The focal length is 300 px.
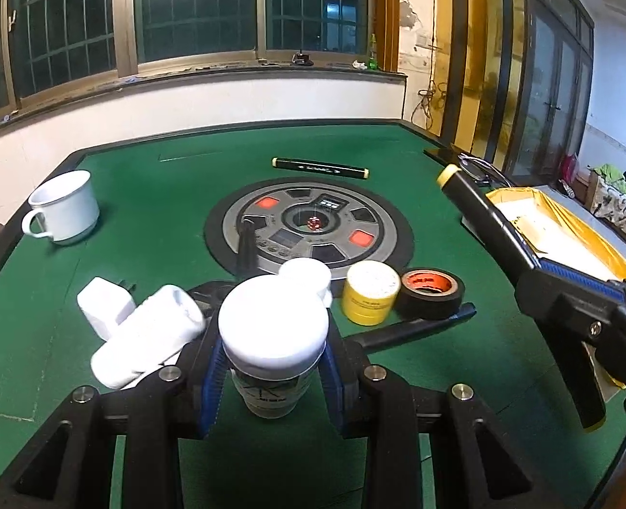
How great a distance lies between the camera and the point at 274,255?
0.888 feet

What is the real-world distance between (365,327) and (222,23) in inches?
56.93

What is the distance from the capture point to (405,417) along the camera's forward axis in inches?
2.47

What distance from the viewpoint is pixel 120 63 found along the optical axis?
0.898 meters

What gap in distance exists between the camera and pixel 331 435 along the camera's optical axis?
0.491ft

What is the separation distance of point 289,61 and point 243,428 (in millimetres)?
1449

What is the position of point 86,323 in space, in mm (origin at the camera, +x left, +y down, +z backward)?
(178, 59, -184)

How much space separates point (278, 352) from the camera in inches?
3.16

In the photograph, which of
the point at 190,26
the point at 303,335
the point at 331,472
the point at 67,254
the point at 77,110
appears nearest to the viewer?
the point at 303,335

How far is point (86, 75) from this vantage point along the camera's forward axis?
35.49 inches

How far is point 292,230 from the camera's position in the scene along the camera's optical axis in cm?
30.5

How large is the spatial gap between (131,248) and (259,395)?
0.238 metres

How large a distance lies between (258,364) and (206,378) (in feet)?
0.051

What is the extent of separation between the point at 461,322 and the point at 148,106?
1289 mm

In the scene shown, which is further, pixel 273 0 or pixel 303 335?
pixel 273 0

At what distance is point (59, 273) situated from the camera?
22.0cm

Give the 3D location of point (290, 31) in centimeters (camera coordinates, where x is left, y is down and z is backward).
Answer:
(7.4, -111.9, -119.5)

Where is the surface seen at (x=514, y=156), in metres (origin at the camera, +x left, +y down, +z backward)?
(-1.960, -0.880, -2.259)

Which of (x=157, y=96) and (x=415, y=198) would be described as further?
(x=157, y=96)

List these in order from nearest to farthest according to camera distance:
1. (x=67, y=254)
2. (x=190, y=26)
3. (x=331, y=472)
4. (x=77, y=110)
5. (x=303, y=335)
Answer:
(x=303, y=335), (x=331, y=472), (x=67, y=254), (x=77, y=110), (x=190, y=26)

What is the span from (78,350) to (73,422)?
16.7 cm

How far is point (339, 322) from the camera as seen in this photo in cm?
21.8

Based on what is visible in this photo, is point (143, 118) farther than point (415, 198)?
Yes
